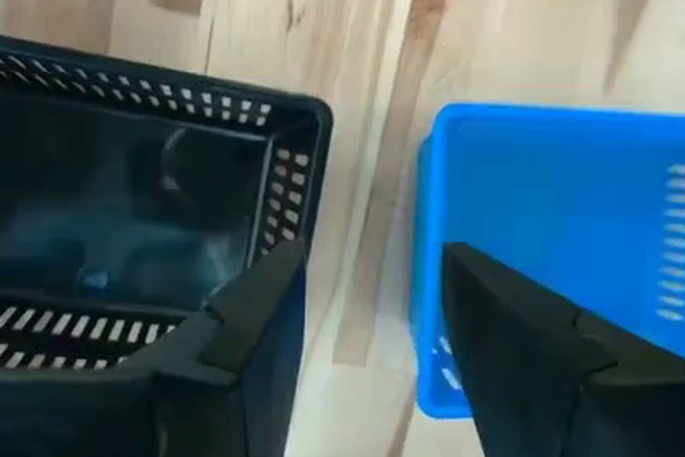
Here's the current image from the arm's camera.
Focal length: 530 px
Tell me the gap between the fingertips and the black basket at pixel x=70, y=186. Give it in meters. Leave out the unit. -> 0.164
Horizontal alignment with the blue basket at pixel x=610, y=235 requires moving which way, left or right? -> right
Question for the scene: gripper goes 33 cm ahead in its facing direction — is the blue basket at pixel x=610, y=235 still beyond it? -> No.
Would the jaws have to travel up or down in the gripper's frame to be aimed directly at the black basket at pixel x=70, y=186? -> down
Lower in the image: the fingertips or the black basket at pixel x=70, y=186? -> The fingertips.
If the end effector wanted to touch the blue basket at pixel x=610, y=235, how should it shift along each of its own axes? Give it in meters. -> 0.127 right, 0.063 down, 0.141 forward
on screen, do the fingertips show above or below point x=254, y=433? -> Above.
